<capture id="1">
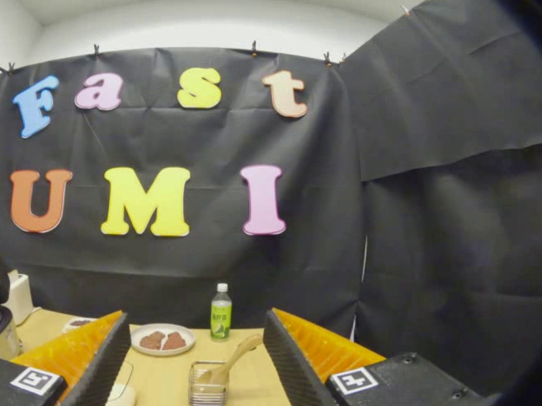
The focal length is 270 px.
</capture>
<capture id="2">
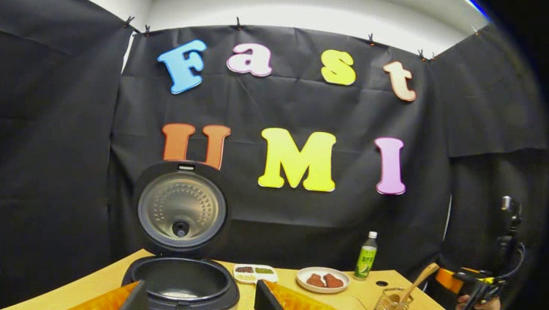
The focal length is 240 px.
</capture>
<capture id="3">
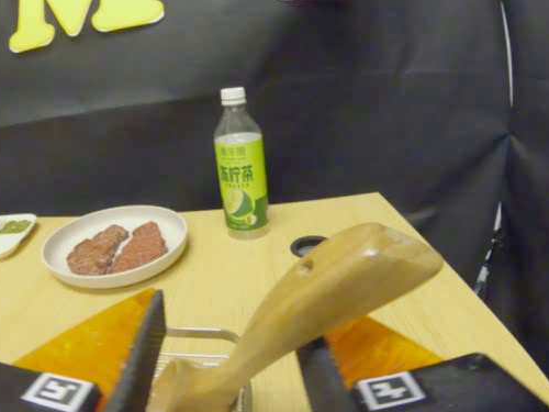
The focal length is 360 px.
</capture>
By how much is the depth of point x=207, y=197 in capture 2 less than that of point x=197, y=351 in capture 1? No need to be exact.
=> 19 centimeters.
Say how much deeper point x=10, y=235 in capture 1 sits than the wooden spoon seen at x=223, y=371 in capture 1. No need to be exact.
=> 28 centimeters.
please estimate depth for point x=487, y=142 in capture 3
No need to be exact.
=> 71 centimeters.
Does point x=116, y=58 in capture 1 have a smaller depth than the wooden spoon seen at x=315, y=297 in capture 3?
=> No.
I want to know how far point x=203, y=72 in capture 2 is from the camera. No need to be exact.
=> 102 centimeters.
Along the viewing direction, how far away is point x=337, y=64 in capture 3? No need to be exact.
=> 62 centimeters.
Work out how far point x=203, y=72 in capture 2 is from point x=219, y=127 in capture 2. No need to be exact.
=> 33 centimeters.
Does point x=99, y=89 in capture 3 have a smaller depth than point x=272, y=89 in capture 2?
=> Yes.
